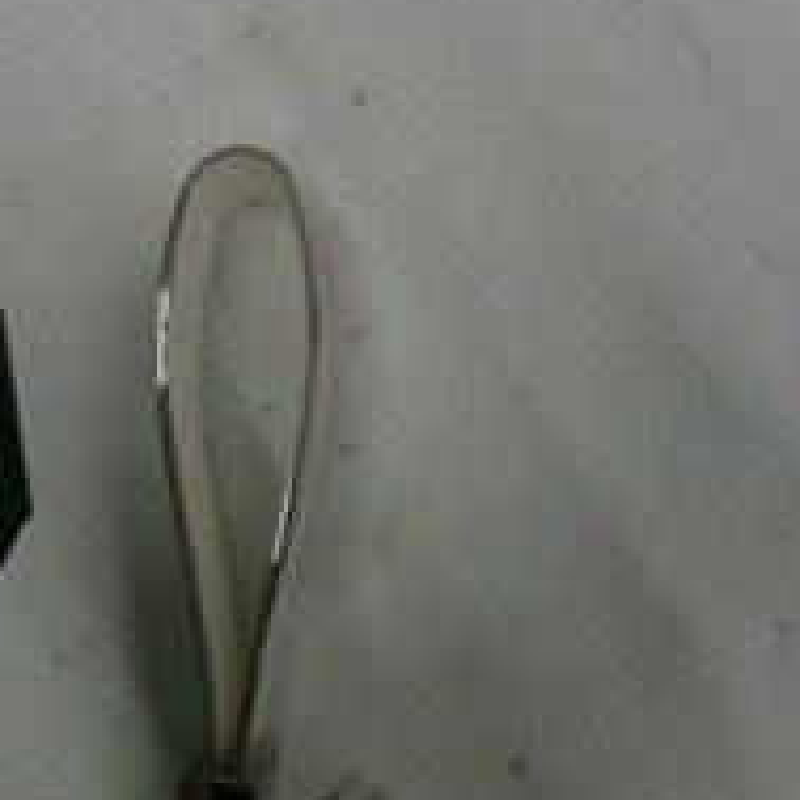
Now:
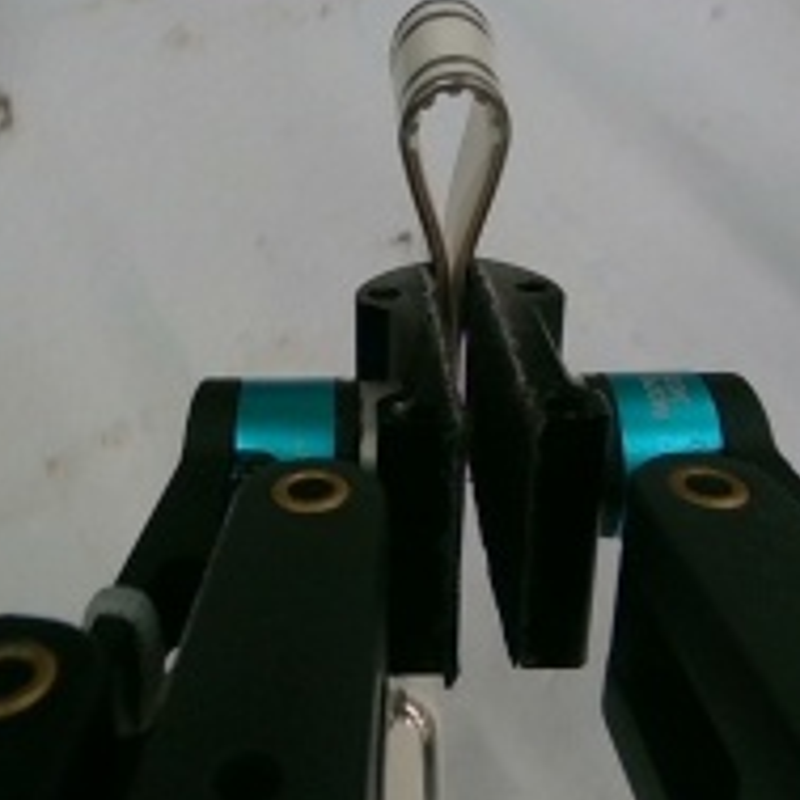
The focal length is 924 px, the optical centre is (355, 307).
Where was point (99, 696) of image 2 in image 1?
on the gripper
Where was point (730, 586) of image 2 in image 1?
on the gripper
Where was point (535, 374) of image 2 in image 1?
on the gripper
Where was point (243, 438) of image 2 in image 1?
on the gripper
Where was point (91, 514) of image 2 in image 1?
out of view
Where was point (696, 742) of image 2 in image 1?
on the gripper
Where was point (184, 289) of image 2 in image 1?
out of view
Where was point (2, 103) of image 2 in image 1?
out of view
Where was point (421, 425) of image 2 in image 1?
on the gripper
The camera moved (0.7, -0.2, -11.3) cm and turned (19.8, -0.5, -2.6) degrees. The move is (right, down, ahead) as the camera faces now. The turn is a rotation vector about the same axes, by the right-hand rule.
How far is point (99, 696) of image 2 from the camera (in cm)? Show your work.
In image 1: it moves with the camera, so can't triangulate
Depth by eye ≈ 5.1 cm
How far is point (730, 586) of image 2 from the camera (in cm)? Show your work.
In image 1: it moves with the camera, so can't triangulate
Depth by eye ≈ 5.6 cm
